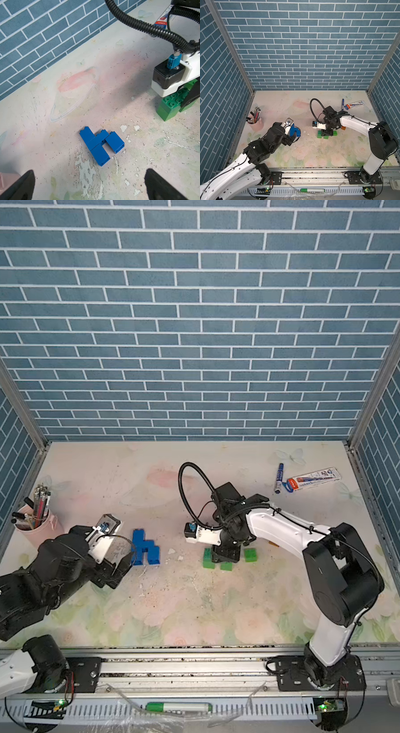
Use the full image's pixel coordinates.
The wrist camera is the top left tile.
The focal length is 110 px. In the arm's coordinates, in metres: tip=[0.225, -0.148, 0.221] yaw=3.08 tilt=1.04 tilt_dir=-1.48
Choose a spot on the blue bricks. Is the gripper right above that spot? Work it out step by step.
Blue bricks: pixel (98, 154)
Going straight down, the gripper lands at: (111, 177)
Gap right in the image ≈ -0.025 m
Gap up in the image ≈ 0.046 m
Image right, in the arm's axes = (cos(yaw), sin(yaw)) = (cos(3.08), sin(3.08)) = (-0.998, 0.062)
Image up, in the arm's axes = (-sin(yaw), cos(yaw)) = (-0.062, -0.998)
Move = gap right × image right + gap up × image up = -0.025 × (-0.998, 0.062) + 0.046 × (-0.062, -0.998) = (0.022, -0.047) m
New position = tip + move = (0.225, -0.148) + (0.022, -0.047) = (0.247, -0.195) m
Distance to move = √(0.022² + (-0.047)²) = 0.052 m
Lined up (within 0.02 m)? 0.052 ≥ 0.02, so no
